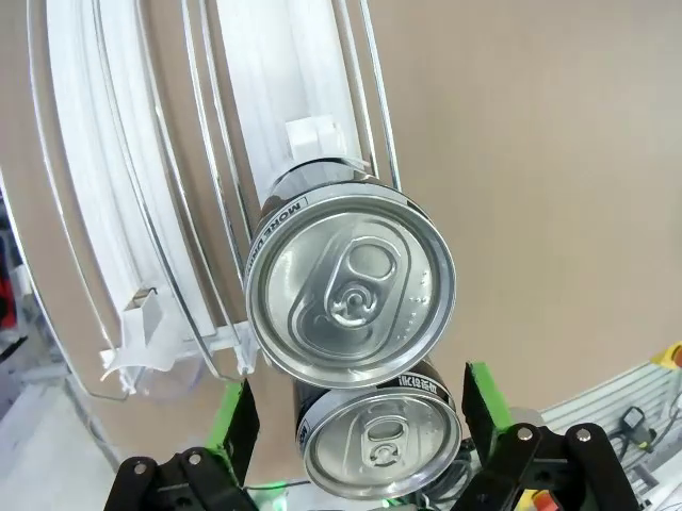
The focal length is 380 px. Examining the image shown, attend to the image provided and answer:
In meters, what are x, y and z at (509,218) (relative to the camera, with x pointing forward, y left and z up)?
(0.257, -0.115, 0.040)

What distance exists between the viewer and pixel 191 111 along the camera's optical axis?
200 mm

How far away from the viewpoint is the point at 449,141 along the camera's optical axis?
0.759ft

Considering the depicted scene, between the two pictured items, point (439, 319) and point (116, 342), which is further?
point (116, 342)

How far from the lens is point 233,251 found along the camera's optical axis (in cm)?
23.2

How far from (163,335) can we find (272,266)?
14.7 cm

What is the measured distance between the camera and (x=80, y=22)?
161mm

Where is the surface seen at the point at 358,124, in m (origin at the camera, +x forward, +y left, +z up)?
(0.219, -0.006, 0.090)

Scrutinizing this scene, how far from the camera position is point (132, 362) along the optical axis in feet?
0.584

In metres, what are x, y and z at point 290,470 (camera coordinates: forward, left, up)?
(0.315, 0.053, -0.176)

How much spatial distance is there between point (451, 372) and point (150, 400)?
244mm

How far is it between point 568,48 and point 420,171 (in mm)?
154

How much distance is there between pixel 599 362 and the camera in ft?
1.082

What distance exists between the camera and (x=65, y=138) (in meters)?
0.188

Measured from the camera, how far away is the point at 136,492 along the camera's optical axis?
7.7 cm

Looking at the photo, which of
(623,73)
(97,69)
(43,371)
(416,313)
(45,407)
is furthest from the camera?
(43,371)

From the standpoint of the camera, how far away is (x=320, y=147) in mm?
216

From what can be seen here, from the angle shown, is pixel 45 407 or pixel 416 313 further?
pixel 45 407

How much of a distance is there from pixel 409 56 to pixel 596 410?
2.162 feet

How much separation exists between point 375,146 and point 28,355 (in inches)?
67.36

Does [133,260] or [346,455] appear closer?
[346,455]

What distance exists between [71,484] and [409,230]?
5.501 ft

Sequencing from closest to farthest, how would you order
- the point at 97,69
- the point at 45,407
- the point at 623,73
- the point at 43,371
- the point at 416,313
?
the point at 416,313, the point at 97,69, the point at 623,73, the point at 45,407, the point at 43,371
